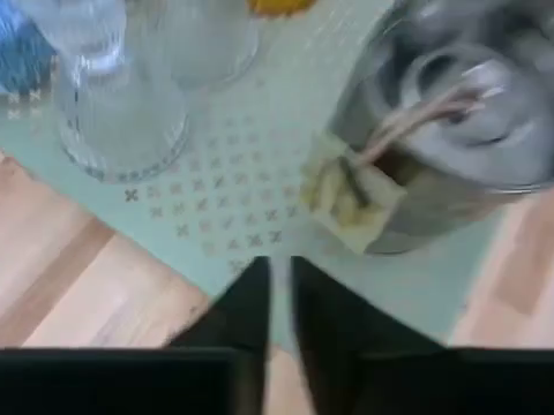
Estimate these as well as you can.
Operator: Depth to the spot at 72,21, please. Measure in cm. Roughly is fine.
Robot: The camera is 12 centimetres from the spot at 72,21.
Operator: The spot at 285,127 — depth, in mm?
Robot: About 228 millimetres from the camera.
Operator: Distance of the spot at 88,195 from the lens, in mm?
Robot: Somewhere near 190 millimetres.
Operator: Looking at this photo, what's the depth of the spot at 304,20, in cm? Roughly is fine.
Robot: 26 centimetres or so.
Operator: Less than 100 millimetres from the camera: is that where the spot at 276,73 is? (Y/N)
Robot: N
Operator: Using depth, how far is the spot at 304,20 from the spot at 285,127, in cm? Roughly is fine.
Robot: 9 centimetres
